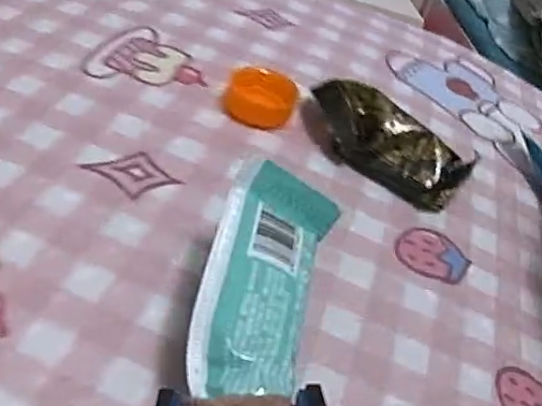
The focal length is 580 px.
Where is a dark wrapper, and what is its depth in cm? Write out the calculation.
Pixel: (373, 136)
Opposite edges: (312, 90), (452, 193)
Size in pixels = √((452 - 312)² + (193 - 90)²) = 174 px
True size ≈ 7.3 cm
Distance from the camera = focal length · true size / size in pixels = 580 · 7.3 / 174 = 24.3 cm
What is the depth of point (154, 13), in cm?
27.9
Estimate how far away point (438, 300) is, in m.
0.192
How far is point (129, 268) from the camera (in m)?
0.170
